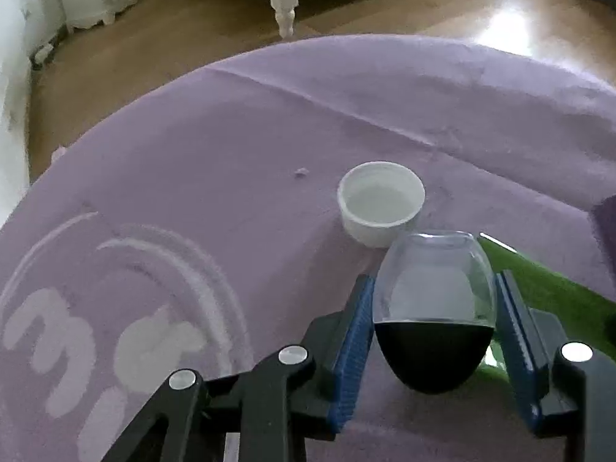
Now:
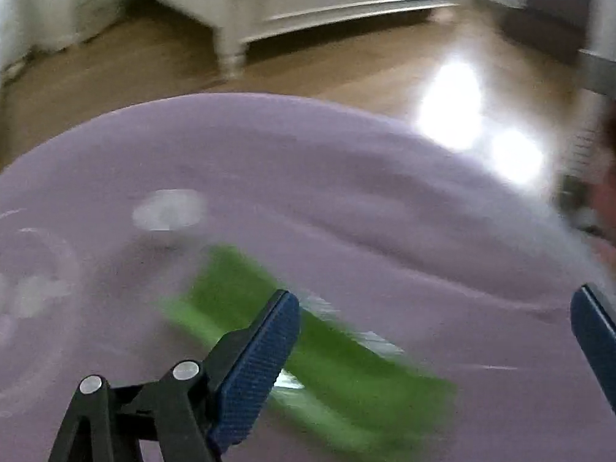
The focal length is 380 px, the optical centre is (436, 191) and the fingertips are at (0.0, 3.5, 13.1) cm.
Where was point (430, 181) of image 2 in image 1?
out of view
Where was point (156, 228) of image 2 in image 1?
[380, 222]
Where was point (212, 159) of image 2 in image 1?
[397, 117]
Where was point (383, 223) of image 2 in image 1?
out of view
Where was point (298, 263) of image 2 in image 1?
[567, 254]
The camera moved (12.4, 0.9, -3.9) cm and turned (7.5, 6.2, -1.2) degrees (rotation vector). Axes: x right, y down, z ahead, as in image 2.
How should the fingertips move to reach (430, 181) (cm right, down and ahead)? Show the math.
In image 1: out of view, so can't triangulate
Estimated depth ≈ 28.4 cm
Right of the camera = (x − centre x) × depth ÷ focal length = (430 − 436) × 28.4 ÷ 380 = -0.4 cm
Down from the camera = (y − centre y) × depth ÷ focal length = (181 − 191) × 28.4 ÷ 380 = -0.7 cm
From the fingertips = (right, down, depth) − fingertips = (-0.4, -0.7, 28.4) − (0.0, 3.5, 13.1) = (-0.4, -4.2, 15.3) cm
Is that point where the fingertips would close? no
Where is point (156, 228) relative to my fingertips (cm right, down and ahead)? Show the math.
In image 1: (380, 222)
Lens distortion: too large to triangulate
Estimated depth ≈ 19.5 cm
Right of the camera ≈ -18.0 cm
Down from the camera ≈ 2.4 cm
From the fingertips = (right, down, depth) − fingertips = (-18.0, 2.4, 19.5) − (0.0, 3.5, 13.1) = (-18.0, -1.1, 6.4) cm
Is that point where the fingertips would close? no
